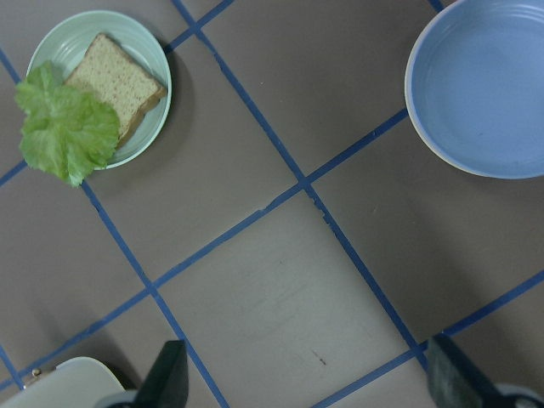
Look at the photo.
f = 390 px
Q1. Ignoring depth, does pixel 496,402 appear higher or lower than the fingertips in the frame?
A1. Pixel 496,402 is lower in the frame.

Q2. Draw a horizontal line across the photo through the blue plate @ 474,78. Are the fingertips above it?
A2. No.

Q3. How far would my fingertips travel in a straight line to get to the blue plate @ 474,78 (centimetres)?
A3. About 40.8 cm straight-line.

